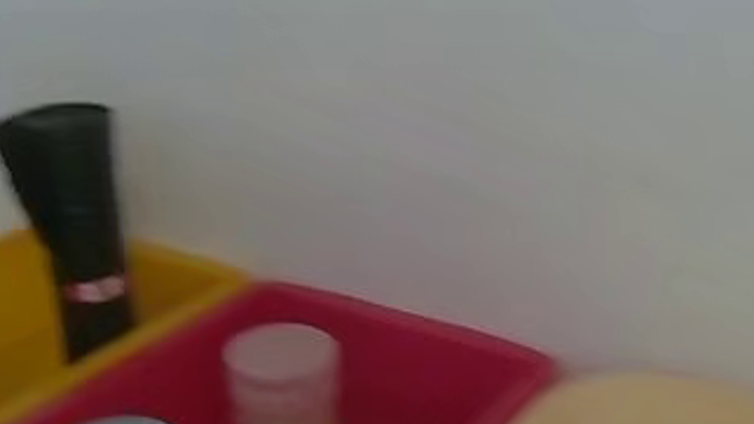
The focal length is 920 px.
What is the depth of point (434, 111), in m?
0.425
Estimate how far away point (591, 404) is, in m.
0.401
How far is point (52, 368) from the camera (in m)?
0.553
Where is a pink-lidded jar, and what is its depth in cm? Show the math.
Pixel: (279, 364)
Edges: (235, 420), (336, 420)
Span in pixels = 336 - 235 = 101 px
Physical span ≈ 4.4 cm
Depth = focal length × physical span / span in pixels = 920 × 4.4 / 101 = 40.1 cm
